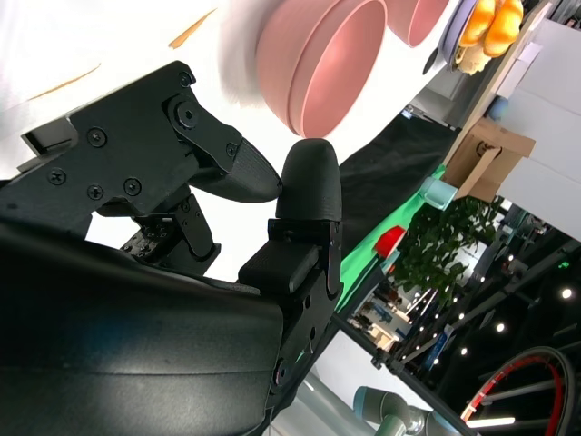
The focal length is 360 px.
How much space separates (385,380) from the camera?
236.7 cm

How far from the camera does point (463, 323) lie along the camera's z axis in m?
5.09

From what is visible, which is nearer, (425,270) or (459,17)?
(459,17)

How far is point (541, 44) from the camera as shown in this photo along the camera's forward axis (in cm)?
167.3

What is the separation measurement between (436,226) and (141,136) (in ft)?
12.56

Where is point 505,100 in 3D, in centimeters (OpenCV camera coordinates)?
(109.7, -62.0, 183.1)

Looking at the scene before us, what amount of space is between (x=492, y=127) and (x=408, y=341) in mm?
4084

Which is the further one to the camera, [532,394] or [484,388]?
[484,388]

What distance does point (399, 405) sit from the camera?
4.589 ft

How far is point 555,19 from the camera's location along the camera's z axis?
5.558 ft

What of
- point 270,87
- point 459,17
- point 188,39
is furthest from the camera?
point 459,17

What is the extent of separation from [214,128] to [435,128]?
1.09m

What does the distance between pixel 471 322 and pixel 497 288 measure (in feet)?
1.96

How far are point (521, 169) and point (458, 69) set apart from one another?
1.61 meters

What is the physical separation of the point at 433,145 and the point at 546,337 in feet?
15.22

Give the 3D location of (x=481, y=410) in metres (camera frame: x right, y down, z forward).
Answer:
(2.400, 2.421, 4.503)

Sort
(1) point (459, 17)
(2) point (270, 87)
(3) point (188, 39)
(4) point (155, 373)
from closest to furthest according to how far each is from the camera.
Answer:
(4) point (155, 373) → (3) point (188, 39) → (2) point (270, 87) → (1) point (459, 17)

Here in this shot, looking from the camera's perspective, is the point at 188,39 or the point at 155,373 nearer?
the point at 155,373

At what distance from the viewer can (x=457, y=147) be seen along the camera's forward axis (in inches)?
71.68

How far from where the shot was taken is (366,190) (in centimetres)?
86.9

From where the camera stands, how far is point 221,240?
43.4cm

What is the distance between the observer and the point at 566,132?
1813mm

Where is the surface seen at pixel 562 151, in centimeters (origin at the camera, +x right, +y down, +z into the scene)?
(142.6, -36.6, 187.2)
